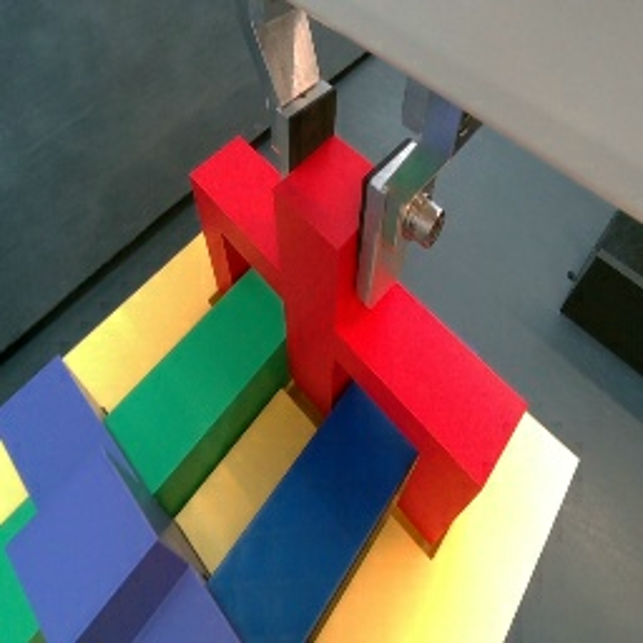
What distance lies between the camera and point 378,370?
0.137m

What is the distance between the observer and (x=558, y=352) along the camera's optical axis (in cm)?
28.3

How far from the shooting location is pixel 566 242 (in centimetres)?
32.8

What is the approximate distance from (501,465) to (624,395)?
0.475 ft

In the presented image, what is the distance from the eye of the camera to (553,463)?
193 mm

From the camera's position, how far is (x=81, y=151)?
0.956 ft

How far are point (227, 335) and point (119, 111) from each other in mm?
202

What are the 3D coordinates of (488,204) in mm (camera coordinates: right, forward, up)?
(154, 346, 79)

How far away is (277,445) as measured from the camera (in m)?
0.196

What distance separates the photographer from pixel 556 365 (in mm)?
279

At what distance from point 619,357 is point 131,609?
0.324 metres

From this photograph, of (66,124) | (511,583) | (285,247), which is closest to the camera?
(285,247)

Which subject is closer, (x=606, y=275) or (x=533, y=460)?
(x=533, y=460)

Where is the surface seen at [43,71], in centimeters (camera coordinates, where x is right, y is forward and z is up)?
(-19.1, 27.6, 13.4)

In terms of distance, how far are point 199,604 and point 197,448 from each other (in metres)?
0.052

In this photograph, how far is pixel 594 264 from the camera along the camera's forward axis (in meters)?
0.263

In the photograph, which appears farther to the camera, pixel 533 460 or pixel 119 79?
pixel 119 79

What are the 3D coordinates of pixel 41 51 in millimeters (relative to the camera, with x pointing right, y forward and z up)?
(-192, 275, 144)

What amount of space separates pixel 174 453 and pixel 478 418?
12.1cm

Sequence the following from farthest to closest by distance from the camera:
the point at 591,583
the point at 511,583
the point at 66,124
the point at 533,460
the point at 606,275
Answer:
the point at 66,124 → the point at 606,275 → the point at 591,583 → the point at 533,460 → the point at 511,583

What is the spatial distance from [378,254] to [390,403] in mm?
43

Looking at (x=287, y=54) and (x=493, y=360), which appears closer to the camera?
(x=287, y=54)

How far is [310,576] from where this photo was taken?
0.146m
